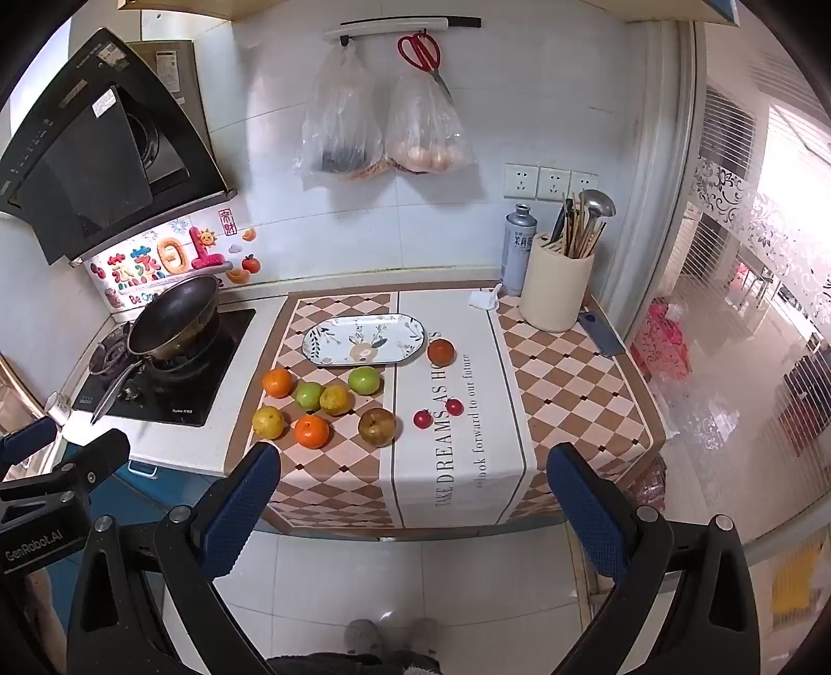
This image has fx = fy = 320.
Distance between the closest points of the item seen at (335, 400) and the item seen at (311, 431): 1.0 in
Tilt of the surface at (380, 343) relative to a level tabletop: 1 degree
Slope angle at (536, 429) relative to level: 0 degrees
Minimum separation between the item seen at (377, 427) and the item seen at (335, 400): 2.3 in
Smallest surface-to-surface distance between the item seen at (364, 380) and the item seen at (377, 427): 2.9 in
